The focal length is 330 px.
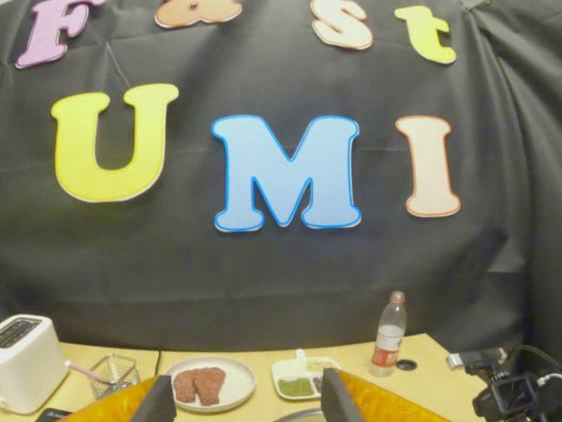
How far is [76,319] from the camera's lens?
716mm

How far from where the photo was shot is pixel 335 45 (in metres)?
0.822

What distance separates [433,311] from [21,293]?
4.070 feet

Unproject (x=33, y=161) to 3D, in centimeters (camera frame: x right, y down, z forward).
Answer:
(-66.6, -17.4, 67.9)

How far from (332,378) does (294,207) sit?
26.39 inches

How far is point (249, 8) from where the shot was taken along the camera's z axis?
796 mm

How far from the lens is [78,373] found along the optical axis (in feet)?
1.917

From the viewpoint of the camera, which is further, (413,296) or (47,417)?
(413,296)

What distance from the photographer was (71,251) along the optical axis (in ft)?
2.331

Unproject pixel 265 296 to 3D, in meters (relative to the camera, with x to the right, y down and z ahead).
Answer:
(-0.037, 0.250, 0.797)

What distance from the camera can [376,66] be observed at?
32.93 inches

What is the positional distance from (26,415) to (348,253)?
2.925ft

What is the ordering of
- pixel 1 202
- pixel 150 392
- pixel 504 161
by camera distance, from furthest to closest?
pixel 504 161, pixel 1 202, pixel 150 392

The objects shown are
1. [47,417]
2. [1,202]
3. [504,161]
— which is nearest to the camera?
[47,417]

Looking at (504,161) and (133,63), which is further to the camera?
(504,161)

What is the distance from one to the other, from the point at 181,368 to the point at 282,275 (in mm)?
368

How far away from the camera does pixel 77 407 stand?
453mm

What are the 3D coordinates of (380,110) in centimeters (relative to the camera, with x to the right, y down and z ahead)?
(28.4, -32.2, 83.2)

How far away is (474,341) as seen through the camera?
903mm

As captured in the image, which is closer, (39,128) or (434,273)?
(39,128)

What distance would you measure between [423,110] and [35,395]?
50.49 inches

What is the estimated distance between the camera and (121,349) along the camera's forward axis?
2.433 feet

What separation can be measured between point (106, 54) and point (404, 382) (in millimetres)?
1243
